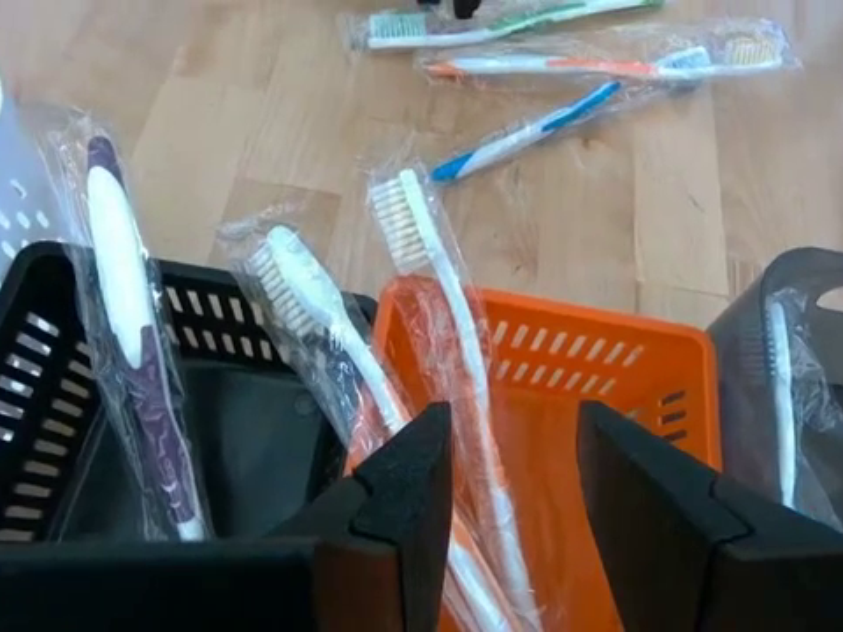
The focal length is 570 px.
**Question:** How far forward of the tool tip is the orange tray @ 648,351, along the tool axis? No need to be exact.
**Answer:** Around 0.09 m forward.

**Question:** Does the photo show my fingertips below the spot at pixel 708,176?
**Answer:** Yes.

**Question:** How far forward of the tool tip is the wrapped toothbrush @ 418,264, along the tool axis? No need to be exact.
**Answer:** Around 0.07 m forward.

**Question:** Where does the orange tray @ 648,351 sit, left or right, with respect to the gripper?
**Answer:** Right, judging by the image.

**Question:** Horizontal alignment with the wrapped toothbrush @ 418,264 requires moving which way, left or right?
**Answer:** From what I can see, left.

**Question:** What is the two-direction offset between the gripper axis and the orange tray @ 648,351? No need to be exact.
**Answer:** Move the gripper 0.06 m right and 0.02 m down.

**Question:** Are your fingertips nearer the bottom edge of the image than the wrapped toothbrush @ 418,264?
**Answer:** Yes.

